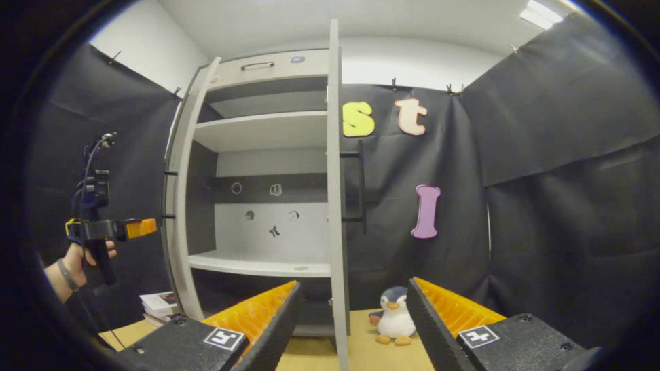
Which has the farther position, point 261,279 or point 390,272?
point 390,272

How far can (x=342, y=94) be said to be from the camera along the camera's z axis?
1216 millimetres

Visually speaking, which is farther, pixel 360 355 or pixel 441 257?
pixel 441 257

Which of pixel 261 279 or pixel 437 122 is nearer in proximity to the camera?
pixel 261 279

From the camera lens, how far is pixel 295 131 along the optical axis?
2.273ft

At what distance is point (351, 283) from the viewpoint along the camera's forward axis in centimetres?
103.7

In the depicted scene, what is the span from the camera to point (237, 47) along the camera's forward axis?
170.9 centimetres

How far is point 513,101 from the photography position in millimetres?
711

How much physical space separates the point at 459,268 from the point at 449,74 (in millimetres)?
1552

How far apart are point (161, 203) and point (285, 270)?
0.411 m

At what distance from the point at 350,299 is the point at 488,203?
98.2 cm

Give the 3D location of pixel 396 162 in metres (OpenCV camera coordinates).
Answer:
(0.349, -0.141, 1.099)

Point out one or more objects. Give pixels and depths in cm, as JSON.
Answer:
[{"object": "penguin toy", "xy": [394, 318], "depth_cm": 56.9}, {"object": "cabinet shelf", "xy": [253, 264], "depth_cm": 60.0}]

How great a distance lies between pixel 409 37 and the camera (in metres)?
1.434

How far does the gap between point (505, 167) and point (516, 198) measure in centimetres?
18.7

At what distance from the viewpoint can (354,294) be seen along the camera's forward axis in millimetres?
1024

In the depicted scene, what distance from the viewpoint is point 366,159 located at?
1118 mm

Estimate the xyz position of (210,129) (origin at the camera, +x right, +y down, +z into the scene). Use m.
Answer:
(-0.388, -0.209, 0.603)
